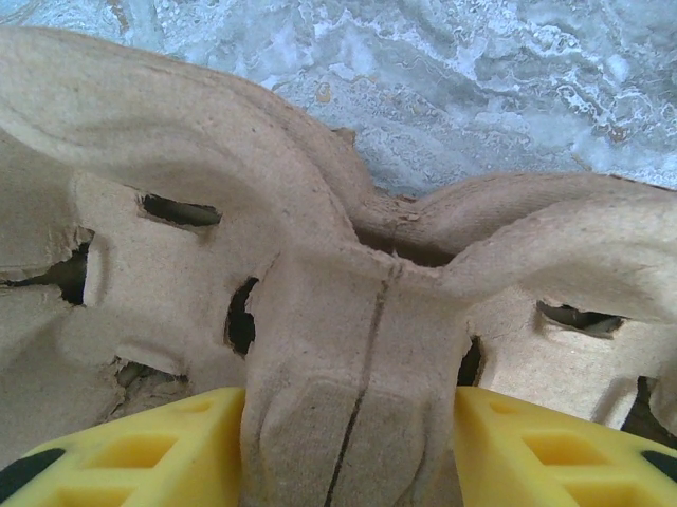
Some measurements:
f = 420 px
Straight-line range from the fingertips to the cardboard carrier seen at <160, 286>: 0.058 metres.
